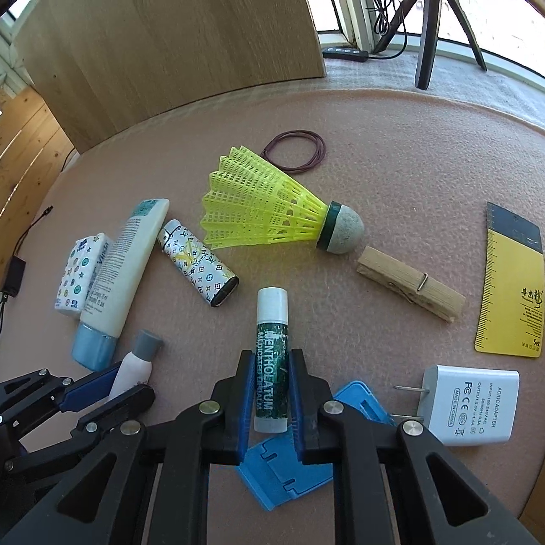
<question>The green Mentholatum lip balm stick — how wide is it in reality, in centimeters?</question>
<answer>1.5 cm.</answer>
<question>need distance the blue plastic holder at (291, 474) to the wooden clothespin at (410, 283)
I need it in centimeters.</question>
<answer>11.0 cm.</answer>
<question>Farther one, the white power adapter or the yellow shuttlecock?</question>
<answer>The yellow shuttlecock.</answer>
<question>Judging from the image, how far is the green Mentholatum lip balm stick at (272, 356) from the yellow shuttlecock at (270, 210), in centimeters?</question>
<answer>7.0 cm.</answer>
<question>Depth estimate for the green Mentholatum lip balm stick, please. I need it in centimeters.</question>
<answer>11.7 cm.</answer>
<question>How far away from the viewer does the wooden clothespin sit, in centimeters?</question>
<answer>11.2 cm.</answer>
